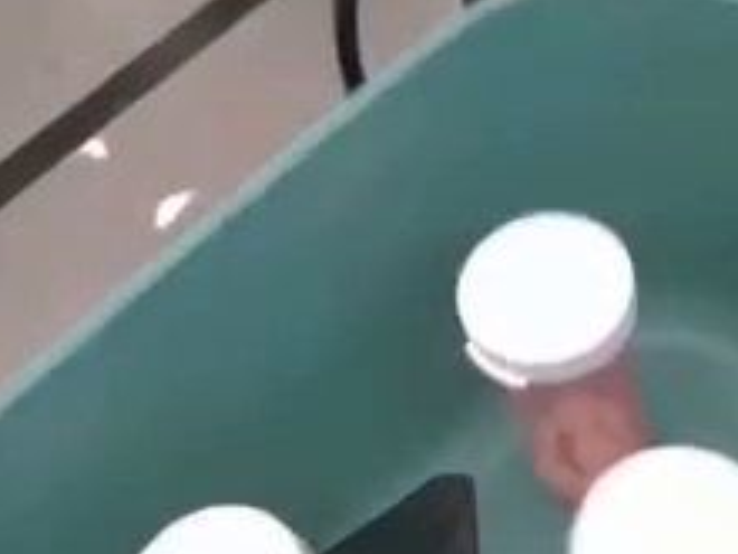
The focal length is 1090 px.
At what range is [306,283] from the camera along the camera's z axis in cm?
17.3

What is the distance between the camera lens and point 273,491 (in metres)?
0.191

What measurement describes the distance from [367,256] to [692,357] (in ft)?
0.246

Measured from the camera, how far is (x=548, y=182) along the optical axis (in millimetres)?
191

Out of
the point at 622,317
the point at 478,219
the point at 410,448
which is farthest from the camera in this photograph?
the point at 410,448

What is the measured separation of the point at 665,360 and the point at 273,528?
97 millimetres

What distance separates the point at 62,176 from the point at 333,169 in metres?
1.421

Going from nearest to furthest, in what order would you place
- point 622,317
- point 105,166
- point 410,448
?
1. point 622,317
2. point 410,448
3. point 105,166

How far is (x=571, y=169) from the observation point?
7.50 inches

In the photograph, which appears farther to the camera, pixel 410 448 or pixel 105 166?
pixel 105 166

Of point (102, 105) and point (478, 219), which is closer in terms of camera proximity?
point (478, 219)

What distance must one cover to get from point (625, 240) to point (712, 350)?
0.097 feet

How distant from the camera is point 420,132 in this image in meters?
0.172

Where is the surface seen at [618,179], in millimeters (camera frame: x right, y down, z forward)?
(45, -18, 192)

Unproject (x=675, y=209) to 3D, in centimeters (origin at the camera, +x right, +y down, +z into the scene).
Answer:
(5.6, -1.3, 19.5)

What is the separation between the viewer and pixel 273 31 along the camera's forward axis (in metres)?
1.573

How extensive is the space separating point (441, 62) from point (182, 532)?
7.7cm

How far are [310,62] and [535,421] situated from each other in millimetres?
1384

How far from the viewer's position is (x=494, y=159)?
0.182 m

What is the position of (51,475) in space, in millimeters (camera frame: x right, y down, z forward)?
(-43, 28, 161)

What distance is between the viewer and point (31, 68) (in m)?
1.672

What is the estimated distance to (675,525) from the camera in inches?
5.15
